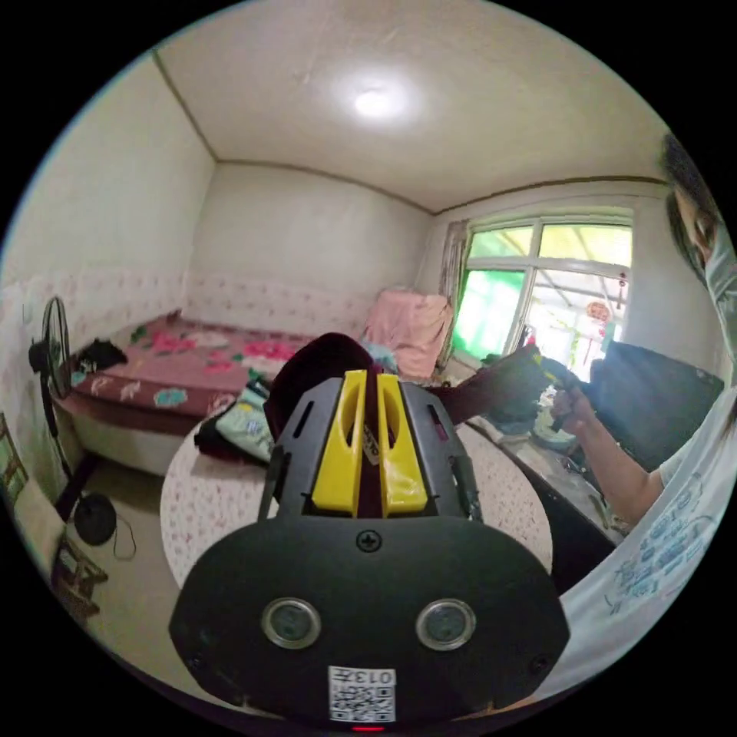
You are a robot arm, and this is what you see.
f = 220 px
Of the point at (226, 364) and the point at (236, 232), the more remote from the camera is the point at (236, 232).
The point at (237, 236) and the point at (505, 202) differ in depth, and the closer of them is the point at (505, 202).
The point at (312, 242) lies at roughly 2.41 m from the camera.
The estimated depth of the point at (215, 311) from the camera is 2.26 m.
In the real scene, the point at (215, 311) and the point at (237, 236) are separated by 0.98 m, point to point.
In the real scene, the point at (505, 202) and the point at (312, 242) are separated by 2.35 m, point to point.
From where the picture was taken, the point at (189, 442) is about 0.56 m away.
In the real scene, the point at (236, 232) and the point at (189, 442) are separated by 2.70 m, point to point.
